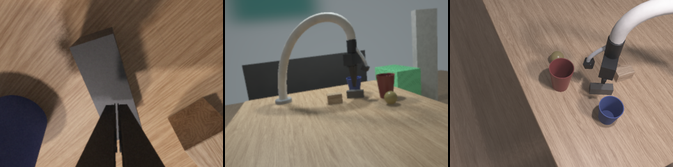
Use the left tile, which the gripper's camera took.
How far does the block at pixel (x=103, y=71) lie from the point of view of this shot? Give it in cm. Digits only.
10.8
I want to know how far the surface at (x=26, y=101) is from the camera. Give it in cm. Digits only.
15.6
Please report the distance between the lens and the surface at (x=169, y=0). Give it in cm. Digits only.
12.2
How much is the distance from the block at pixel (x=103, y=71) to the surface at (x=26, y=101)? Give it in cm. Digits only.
9.5
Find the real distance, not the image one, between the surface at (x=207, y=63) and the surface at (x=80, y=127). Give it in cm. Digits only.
14.8
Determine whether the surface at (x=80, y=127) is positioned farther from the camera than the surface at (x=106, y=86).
yes
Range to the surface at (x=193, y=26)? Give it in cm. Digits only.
13.0
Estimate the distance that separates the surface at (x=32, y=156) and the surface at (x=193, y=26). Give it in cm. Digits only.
16.9
